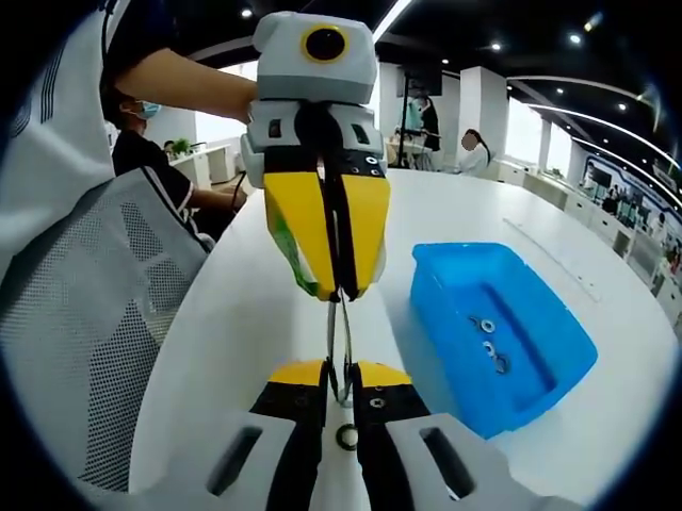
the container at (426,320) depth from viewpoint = 178 mm
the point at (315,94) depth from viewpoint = 120 mm
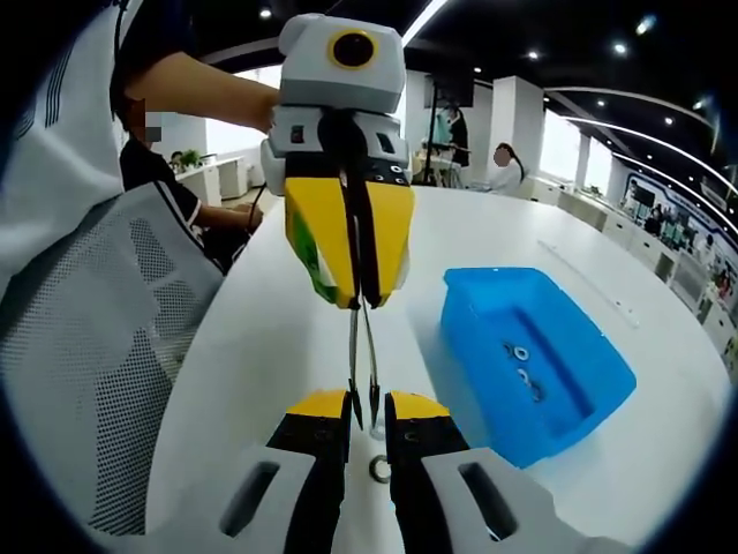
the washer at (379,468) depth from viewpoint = 114 mm
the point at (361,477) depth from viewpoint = 109 mm
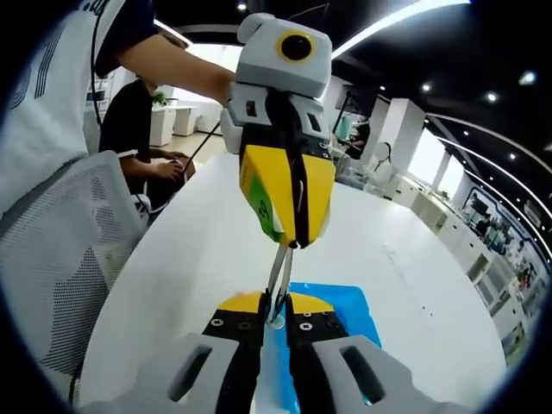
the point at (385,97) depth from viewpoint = 3305 mm
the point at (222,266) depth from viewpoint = 272 mm
